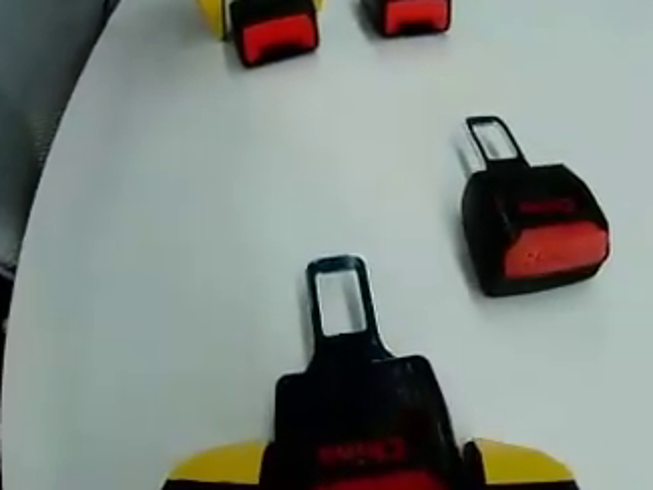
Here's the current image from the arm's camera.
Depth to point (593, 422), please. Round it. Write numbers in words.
twelve centimetres
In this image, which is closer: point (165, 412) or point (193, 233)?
point (165, 412)
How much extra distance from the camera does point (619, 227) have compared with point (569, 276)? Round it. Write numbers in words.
three centimetres
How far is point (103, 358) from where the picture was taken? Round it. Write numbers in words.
fifteen centimetres
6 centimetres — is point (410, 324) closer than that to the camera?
no
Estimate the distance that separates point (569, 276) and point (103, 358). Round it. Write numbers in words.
nineteen centimetres
